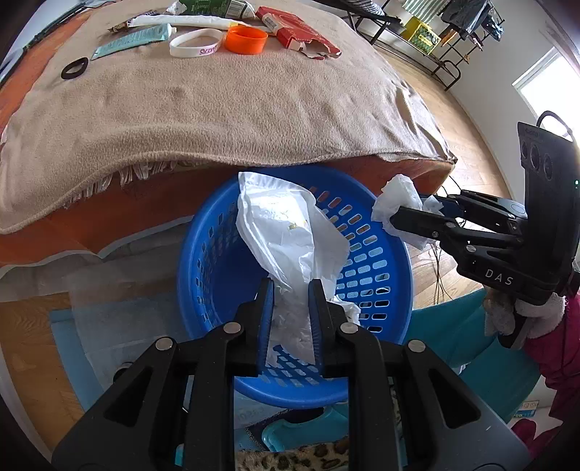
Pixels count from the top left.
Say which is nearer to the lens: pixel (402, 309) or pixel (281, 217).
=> pixel (281, 217)
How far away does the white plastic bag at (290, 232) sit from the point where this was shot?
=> 4.2 inches
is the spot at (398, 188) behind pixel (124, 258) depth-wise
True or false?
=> false
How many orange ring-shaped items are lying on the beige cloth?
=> There is one orange ring-shaped item on the cloth.
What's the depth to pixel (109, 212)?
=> 6.3 inches
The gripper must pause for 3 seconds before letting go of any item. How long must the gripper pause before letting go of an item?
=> 3 seconds
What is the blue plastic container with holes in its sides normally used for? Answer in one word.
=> Storage
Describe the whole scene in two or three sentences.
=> Black gripper fingers reach over a blue perforated basket with crumpled white material in it, beside a surface draped in beige cloth. Several small items lie on the cloth. On the right, a gloved hand holds another black gripping device with crumpled white material at its tip.
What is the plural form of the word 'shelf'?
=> The plural of 'shelf' is 'shelves'.
